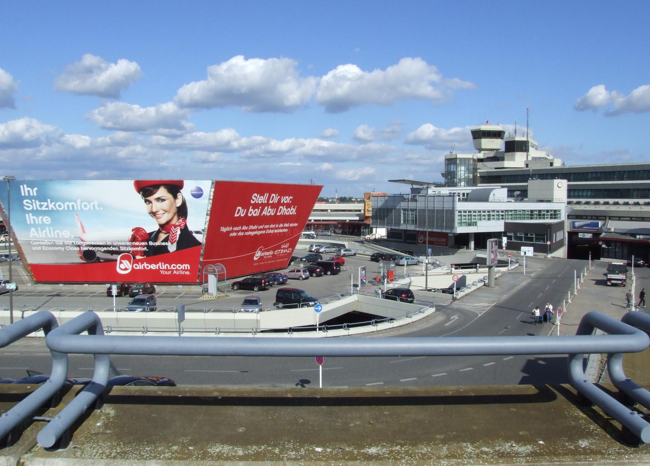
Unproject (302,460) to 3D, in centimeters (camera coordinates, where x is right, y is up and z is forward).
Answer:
(-11, -112, 246)

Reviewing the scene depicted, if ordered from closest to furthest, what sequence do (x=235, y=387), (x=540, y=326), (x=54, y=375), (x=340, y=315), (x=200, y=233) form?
(x=54, y=375), (x=235, y=387), (x=540, y=326), (x=340, y=315), (x=200, y=233)

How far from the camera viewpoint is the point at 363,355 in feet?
8.87

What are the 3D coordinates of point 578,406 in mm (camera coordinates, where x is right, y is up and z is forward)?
(1583, -1086, 3104)

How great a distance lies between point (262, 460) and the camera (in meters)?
2.45

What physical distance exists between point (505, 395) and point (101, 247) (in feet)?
125

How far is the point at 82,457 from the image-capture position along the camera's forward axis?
8.17ft

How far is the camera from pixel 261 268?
1686 inches

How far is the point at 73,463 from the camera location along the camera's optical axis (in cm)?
243

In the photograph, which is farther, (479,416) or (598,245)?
(598,245)

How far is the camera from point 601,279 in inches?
1642

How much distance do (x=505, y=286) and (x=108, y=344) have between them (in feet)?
126

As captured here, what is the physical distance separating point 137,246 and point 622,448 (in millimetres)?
37659

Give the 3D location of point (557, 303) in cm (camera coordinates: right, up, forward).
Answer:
(1417, -432, 3031)

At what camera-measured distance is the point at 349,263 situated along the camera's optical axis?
51.2 meters

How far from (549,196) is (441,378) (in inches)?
2237

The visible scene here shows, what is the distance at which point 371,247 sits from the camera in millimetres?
62783

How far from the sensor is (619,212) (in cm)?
6748

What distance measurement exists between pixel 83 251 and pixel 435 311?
85.4 ft

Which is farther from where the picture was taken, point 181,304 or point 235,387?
point 181,304

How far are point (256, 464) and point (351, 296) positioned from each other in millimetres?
29068

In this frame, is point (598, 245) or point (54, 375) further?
point (598, 245)

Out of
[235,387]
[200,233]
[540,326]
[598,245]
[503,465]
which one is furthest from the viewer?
[598,245]
